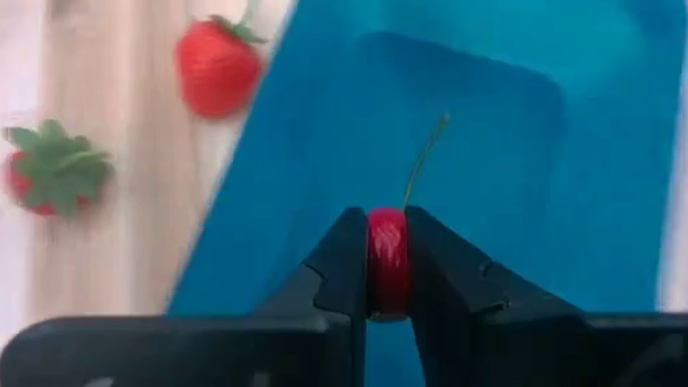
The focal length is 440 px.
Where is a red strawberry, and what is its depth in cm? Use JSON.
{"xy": [216, 54], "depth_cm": 17.9}
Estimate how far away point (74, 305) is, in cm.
18.3
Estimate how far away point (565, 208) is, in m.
0.177
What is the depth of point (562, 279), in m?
0.161
